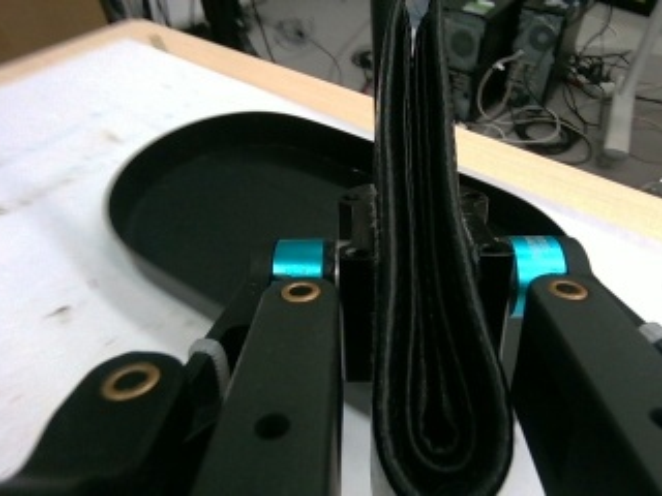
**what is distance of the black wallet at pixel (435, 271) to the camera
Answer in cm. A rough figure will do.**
It's roughly 8 cm from the lens.

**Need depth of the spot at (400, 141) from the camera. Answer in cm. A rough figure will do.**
It's about 9 cm away.

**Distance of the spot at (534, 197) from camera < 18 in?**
Yes.

